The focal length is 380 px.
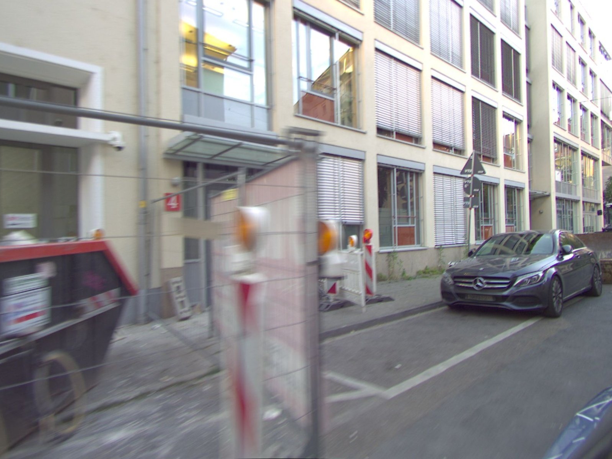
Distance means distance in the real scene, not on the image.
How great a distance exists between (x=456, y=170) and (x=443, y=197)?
1251 millimetres

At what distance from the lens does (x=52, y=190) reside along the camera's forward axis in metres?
5.78

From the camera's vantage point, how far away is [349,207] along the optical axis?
9.99 m

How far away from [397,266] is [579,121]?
2302 centimetres

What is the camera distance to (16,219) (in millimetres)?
5446

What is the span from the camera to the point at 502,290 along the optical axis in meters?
6.32

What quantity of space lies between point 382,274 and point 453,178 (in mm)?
5368

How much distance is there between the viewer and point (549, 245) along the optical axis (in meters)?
7.93

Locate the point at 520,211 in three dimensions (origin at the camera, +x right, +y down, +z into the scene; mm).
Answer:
(10012, -811, 18467)

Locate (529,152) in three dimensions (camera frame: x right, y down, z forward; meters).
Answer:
(13.22, -4.42, 23.38)

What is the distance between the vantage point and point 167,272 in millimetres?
6525

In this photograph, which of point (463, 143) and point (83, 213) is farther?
point (463, 143)

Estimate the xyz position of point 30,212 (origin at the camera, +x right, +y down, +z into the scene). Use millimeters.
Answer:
(-4227, -249, 5570)

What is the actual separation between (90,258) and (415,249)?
369 inches

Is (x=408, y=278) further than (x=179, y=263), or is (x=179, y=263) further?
(x=408, y=278)

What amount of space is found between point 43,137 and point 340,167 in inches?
256

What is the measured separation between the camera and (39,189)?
18.6 feet

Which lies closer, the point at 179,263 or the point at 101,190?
the point at 101,190

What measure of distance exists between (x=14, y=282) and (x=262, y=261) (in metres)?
5.66

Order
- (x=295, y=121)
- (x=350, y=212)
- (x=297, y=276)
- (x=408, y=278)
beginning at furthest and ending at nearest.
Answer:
(x=408, y=278) > (x=350, y=212) > (x=297, y=276) > (x=295, y=121)

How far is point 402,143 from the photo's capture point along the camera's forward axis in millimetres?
11658

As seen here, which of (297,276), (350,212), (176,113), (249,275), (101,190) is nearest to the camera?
(176,113)

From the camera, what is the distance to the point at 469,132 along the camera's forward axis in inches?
581
